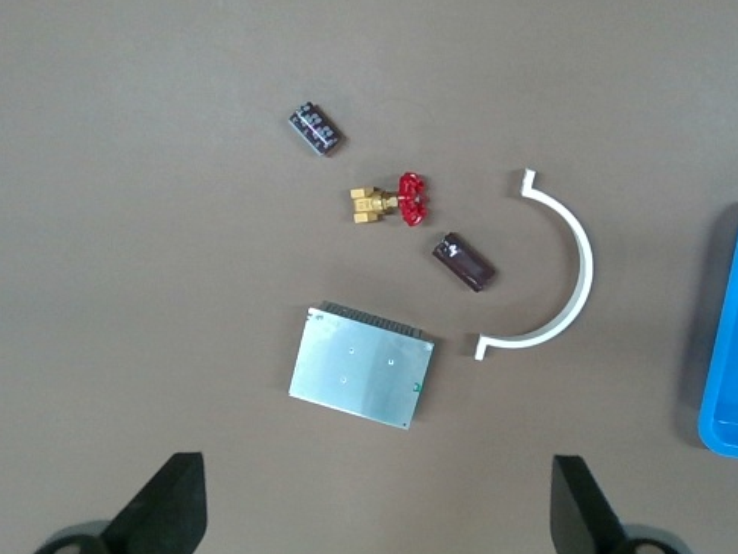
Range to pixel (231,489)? 694 millimetres
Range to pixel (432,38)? 563 millimetres
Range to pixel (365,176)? 600 millimetres
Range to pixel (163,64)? 606 millimetres
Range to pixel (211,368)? 666 millimetres
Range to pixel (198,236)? 638 millimetres
